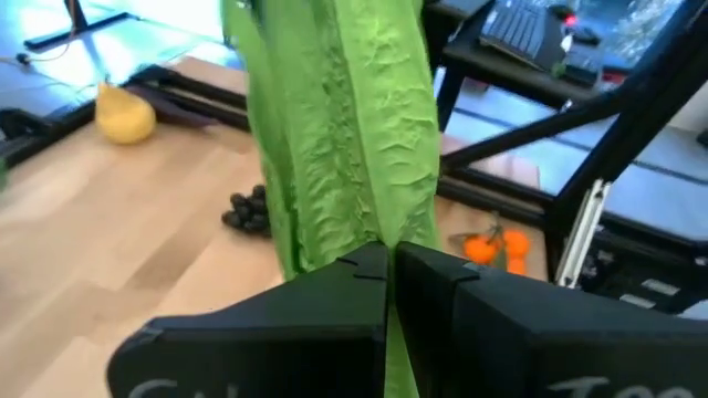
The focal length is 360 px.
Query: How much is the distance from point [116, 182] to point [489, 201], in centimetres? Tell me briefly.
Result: Roughly 55.8 centimetres in a straight line.
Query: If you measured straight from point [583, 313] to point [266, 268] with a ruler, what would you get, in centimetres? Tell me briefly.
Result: They're about 42.7 centimetres apart.
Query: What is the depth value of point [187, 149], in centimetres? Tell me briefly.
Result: Looks like 58.2 centimetres.
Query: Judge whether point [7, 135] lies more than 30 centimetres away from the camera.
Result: yes
